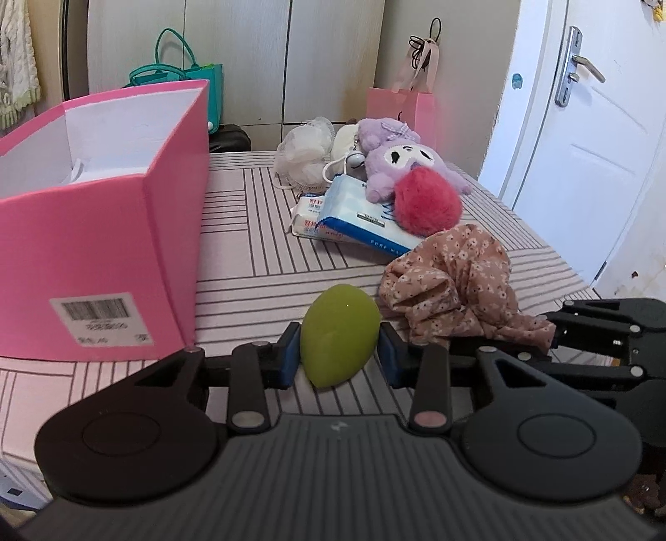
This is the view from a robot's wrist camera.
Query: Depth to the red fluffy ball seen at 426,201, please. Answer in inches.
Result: 8.6 inches
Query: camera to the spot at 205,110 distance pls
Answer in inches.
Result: 10.6 inches
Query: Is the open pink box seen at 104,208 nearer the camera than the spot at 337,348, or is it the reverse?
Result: the open pink box seen at 104,208
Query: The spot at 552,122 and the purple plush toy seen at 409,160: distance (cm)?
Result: 61.6 centimeters
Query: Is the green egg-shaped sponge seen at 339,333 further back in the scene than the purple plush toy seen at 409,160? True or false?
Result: false
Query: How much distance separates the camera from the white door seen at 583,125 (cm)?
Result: 58.7 centimeters
